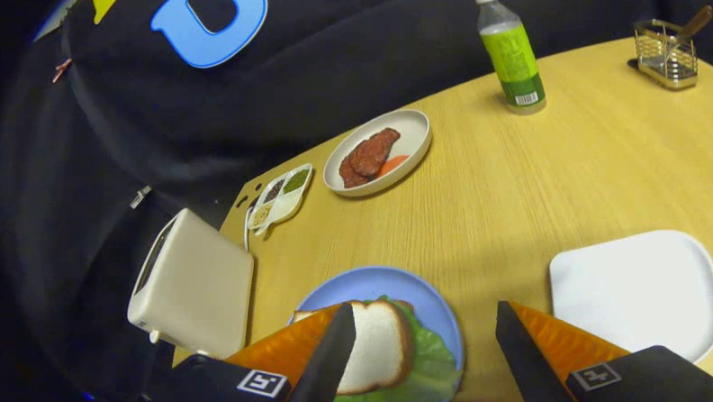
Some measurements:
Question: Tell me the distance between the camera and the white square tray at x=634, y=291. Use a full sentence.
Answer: The range from the camera to the white square tray at x=634, y=291 is 0.134 metres.

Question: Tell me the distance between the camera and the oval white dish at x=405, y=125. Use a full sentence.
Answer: The range from the camera to the oval white dish at x=405, y=125 is 0.505 metres.

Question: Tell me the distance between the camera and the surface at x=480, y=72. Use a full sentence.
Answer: The range from the camera to the surface at x=480, y=72 is 0.548 metres.

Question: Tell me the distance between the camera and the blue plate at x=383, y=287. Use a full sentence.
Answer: The range from the camera to the blue plate at x=383, y=287 is 0.281 metres.

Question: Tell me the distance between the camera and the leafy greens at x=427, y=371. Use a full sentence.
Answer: The range from the camera to the leafy greens at x=427, y=371 is 0.180 metres.

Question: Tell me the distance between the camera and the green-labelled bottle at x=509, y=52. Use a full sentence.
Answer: The range from the camera to the green-labelled bottle at x=509, y=52 is 0.288 metres.

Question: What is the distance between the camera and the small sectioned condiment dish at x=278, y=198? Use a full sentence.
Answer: In camera coordinates, the small sectioned condiment dish at x=278, y=198 has a depth of 0.577 metres.

